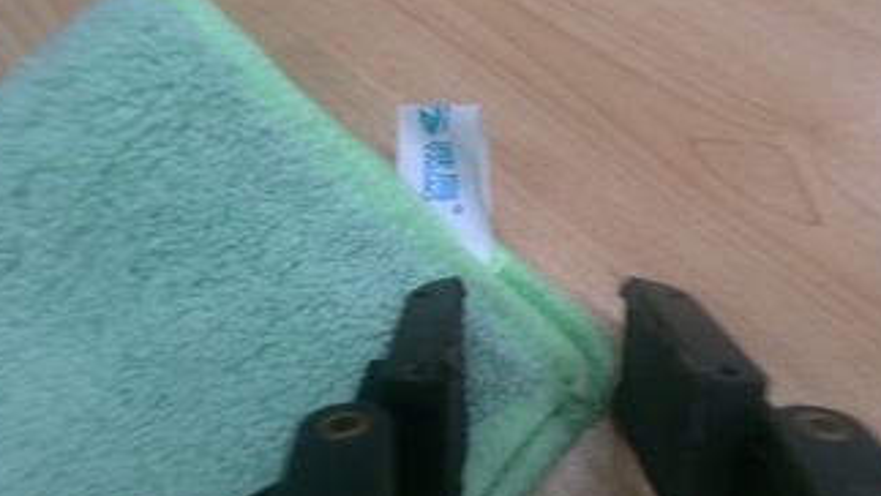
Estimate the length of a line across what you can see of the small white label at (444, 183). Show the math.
Real size ≈ 1.3 cm
Edge pixels: (411, 186), (490, 181)
Apparent size = sqrt((490 - 411)^2 + (186 - 181)^2) = 79 px
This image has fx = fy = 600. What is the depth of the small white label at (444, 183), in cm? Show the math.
Distance from the camera = focal length * real size / apparent size = 600 * 1.3 / 79 = 9.9 cm
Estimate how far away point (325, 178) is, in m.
0.092
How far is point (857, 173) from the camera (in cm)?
12.7
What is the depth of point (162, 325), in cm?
9.0
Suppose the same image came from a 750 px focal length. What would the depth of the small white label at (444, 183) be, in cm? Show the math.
Distance from the camera = focal length * real size / apparent size = 750 * 1.3 / 79 = 12.3 cm
